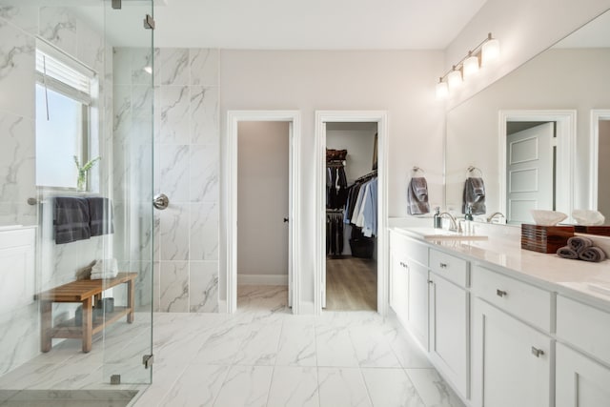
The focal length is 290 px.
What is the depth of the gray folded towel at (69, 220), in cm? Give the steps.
Edges: (70, 196), (70, 242)
True size ≈ 28.6 cm
Apparent size = 242 − 196 = 46 px
Distance from the camera = focal length × true size / apparent size = 290 × 28.6 / 46 = 180.3 cm
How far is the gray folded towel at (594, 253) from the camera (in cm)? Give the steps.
Edges: (578, 255), (606, 255)
True size ≈ 12.6 cm
Apparent size = 606 − 578 = 28 px
Distance from the camera = focal length × true size / apparent size = 290 × 12.6 / 28 = 130.5 cm
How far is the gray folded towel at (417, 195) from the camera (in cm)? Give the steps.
Edges: (416, 176), (419, 215)
True size ≈ 38.0 cm
Apparent size = √((419 − 416)² + (215 − 176)²) = 39 px
Distance from the camera = focal length × true size / apparent size = 290 × 38.0 / 39 = 282.6 cm
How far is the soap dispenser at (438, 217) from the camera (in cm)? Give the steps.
Edges: (437, 206), (438, 228)
True size ≈ 20.5 cm
Apparent size = √((438 − 437)² + (228 − 206)²) = 22 px
Distance from the camera = focal length × true size / apparent size = 290 × 20.5 / 22 = 270.2 cm
